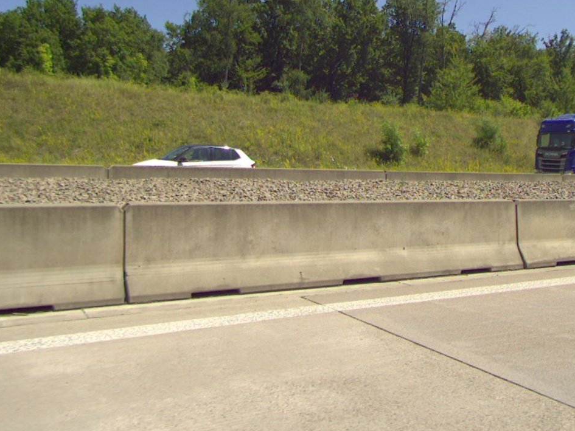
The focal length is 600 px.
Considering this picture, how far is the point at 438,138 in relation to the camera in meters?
43.5

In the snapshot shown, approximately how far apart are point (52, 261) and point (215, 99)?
107 ft

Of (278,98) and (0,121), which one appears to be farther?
(278,98)

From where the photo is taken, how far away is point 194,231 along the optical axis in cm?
692

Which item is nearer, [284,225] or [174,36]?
[284,225]

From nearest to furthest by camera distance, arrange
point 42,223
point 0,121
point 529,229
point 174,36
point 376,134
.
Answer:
point 42,223 < point 529,229 < point 0,121 < point 376,134 < point 174,36

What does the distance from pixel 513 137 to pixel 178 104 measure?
27.9 meters

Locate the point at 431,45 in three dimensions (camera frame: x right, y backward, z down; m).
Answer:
(17.10, -69.48, -19.36)

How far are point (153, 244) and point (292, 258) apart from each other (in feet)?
5.64

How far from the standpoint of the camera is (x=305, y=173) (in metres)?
11.9

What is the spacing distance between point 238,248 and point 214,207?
1.84 feet

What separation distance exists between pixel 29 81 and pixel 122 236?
98.2 ft

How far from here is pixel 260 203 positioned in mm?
7302

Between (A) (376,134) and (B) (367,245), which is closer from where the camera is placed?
(B) (367,245)

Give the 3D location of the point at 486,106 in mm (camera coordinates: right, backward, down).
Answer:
(17513, -51638, -9206)

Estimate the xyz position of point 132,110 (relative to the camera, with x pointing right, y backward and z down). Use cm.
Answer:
(-878, -3390, -575)

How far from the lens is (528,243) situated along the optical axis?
369 inches

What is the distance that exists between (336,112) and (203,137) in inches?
461

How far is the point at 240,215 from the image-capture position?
7128 mm

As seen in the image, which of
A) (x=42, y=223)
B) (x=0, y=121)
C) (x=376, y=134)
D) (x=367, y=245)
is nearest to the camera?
(x=42, y=223)

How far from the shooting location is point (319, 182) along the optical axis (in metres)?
10.3

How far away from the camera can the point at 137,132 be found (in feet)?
105

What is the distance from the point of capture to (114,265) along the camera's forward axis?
6.51 meters
